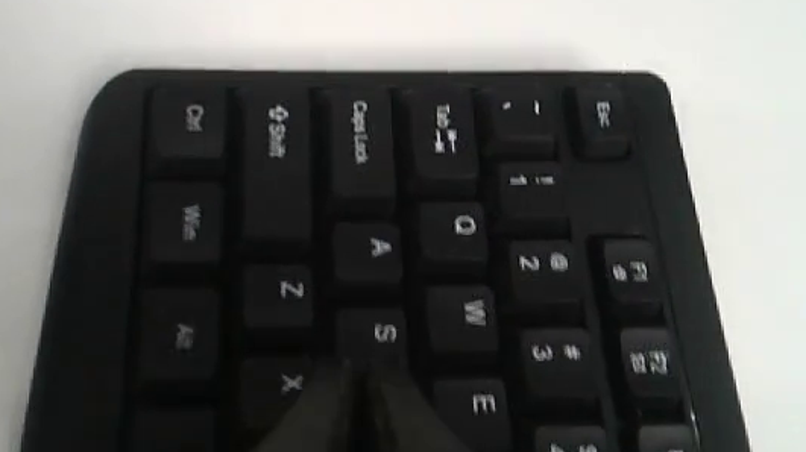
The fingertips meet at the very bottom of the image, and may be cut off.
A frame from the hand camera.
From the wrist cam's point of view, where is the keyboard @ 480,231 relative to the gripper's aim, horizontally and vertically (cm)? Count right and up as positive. [2.7, 1.9]
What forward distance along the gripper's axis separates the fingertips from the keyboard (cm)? 5.0
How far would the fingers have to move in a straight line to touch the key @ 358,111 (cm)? 7.9
